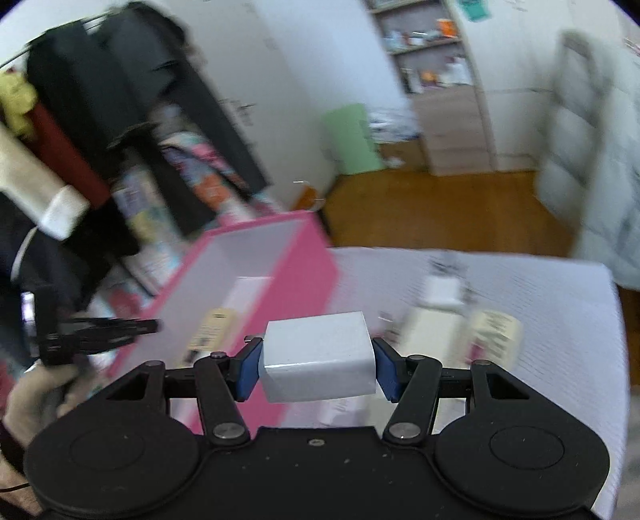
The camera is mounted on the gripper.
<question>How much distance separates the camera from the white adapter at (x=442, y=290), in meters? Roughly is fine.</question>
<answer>0.30 m.</answer>
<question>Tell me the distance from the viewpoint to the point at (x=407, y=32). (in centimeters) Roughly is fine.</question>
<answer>137 cm.</answer>
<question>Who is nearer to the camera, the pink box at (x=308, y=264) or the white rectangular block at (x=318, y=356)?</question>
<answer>The white rectangular block.</answer>
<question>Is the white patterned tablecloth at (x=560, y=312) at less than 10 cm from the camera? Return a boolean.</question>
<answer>False</answer>
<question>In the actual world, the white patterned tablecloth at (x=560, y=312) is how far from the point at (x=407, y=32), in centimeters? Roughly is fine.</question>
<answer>200 cm.</answer>
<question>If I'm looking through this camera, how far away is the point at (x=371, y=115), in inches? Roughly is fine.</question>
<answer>77 in.</answer>
